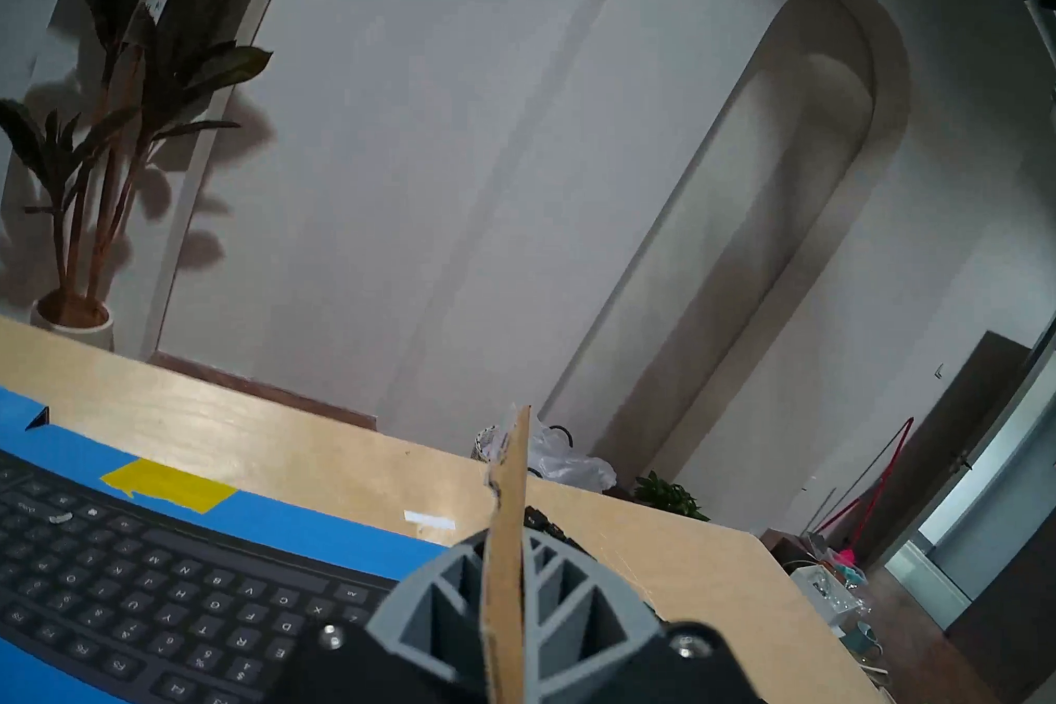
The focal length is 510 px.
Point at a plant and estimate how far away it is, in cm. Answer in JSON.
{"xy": [664, 495], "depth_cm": 208.9}
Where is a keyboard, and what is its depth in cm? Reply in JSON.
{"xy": [179, 617], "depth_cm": 22.4}
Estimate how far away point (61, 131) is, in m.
1.05
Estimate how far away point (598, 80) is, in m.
1.36
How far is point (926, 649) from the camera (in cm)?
272.6
